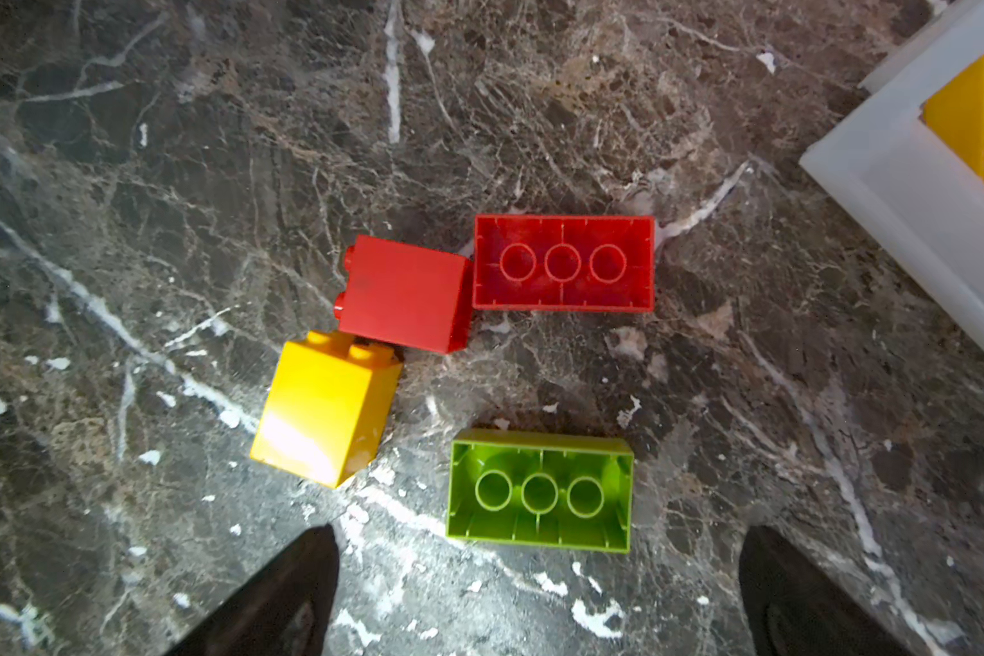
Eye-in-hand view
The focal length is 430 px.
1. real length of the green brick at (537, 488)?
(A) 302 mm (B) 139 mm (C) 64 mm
(C) 64 mm
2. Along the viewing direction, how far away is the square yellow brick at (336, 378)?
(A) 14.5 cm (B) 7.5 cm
(A) 14.5 cm
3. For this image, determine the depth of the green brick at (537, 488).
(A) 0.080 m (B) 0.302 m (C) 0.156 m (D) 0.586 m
(C) 0.156 m
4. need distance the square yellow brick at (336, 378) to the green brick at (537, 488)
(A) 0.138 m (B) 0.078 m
(B) 0.078 m
